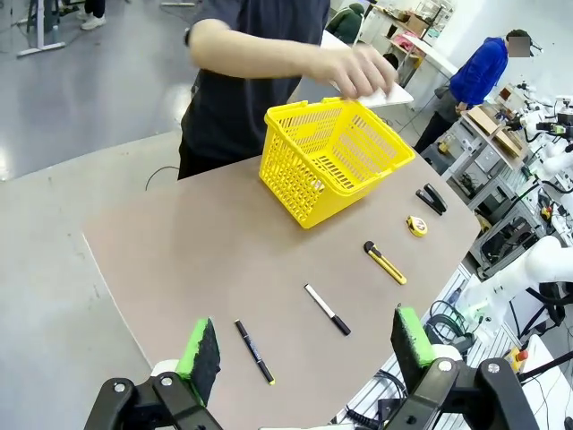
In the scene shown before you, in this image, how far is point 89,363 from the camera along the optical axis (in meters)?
1.097

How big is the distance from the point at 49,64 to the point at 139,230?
2.644m

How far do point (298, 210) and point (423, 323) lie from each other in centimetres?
56.8

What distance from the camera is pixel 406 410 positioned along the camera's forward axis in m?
0.072

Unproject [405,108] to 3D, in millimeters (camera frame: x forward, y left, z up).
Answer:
(3996, -1617, 1449)

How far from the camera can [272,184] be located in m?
0.764

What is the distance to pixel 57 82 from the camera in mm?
1973

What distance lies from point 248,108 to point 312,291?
19.49 inches

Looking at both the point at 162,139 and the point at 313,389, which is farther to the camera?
the point at 162,139

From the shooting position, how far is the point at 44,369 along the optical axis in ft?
3.210

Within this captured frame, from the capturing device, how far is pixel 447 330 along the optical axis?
93.3 centimetres

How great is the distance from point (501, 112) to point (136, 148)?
10.270 ft

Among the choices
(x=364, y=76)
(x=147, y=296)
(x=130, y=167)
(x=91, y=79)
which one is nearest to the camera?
(x=364, y=76)

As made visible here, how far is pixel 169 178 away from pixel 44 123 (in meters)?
1.046

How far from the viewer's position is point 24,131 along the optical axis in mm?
1608

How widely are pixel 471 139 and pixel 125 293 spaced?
2.543 m

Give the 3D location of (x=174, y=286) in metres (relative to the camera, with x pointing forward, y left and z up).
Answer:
(0.569, 0.205, -0.129)

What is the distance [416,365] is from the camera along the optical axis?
0.097 meters

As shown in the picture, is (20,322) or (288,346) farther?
(20,322)

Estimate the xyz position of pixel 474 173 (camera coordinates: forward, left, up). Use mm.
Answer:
(3410, -2269, 519)

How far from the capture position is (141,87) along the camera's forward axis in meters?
2.293

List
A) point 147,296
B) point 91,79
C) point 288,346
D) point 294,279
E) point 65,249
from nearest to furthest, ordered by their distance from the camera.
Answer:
point 147,296
point 288,346
point 294,279
point 65,249
point 91,79

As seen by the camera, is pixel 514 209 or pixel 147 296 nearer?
pixel 147 296
